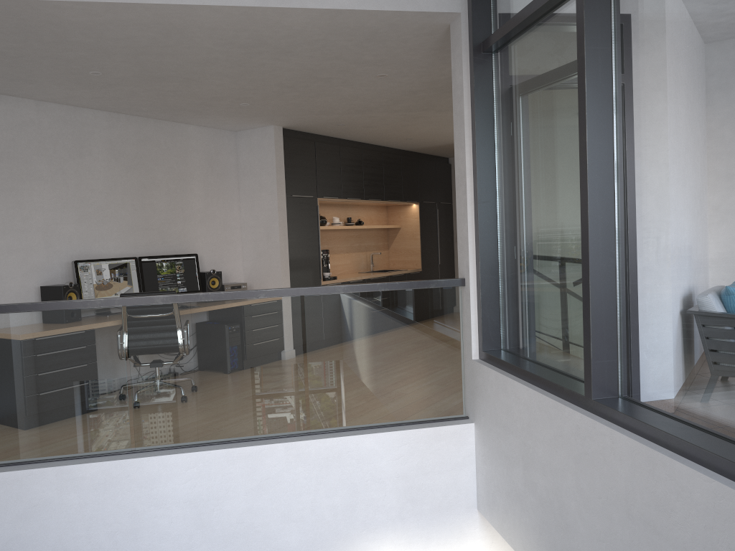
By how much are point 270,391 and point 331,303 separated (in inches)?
25.0

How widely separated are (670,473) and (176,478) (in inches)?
103

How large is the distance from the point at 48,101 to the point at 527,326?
464cm

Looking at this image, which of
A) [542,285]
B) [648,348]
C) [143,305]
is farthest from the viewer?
[143,305]

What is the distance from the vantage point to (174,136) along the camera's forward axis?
681 centimetres

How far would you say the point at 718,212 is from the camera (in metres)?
2.09

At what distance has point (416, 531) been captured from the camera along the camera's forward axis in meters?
3.92

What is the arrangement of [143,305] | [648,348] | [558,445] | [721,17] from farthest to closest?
1. [143,305]
2. [558,445]
3. [648,348]
4. [721,17]

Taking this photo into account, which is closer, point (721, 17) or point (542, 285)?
point (721, 17)

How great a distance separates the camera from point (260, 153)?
7.38m

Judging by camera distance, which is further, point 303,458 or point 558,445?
point 303,458

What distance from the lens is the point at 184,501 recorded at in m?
3.63

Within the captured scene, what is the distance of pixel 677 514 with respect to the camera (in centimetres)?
211

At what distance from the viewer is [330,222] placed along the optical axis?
9.13 metres

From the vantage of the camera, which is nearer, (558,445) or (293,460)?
(558,445)

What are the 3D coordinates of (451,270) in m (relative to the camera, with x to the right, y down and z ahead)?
(1.45, -0.09, 11.04)

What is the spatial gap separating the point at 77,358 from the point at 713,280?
3.17 metres

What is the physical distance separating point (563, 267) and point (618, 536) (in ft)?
4.04

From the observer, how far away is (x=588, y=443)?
264cm

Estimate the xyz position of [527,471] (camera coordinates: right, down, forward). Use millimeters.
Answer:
(813, 996, 3242)

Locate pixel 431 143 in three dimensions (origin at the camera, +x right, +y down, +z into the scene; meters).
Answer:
(0.93, -1.91, 9.19)

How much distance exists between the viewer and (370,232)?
394 inches

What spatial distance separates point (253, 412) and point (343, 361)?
0.61m
